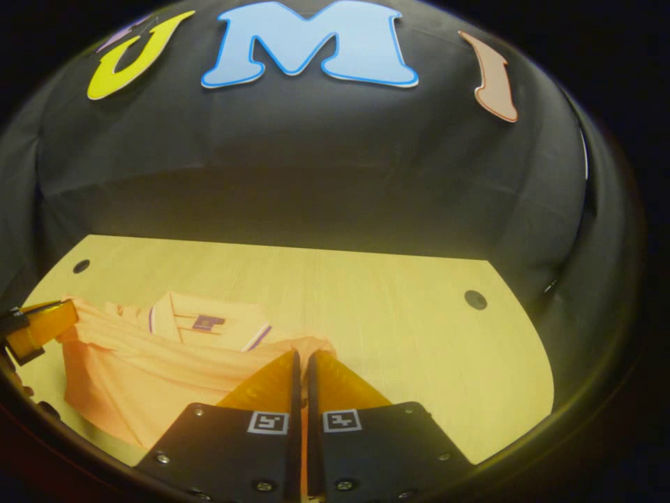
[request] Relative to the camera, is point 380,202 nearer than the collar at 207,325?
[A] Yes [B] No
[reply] [B] No
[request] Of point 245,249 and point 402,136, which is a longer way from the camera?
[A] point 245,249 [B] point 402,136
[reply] [A] point 245,249
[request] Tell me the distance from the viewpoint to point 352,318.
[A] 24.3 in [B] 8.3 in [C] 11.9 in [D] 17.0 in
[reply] [C] 11.9 in
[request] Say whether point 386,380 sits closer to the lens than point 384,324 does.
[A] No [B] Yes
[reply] [B] Yes
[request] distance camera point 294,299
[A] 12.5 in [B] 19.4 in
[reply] [A] 12.5 in
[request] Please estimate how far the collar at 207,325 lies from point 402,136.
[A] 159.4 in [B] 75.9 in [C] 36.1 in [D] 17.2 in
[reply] [D] 17.2 in
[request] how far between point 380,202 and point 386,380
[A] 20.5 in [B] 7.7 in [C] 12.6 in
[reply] [C] 12.6 in
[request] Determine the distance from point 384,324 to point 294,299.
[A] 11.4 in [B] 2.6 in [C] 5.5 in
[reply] [C] 5.5 in
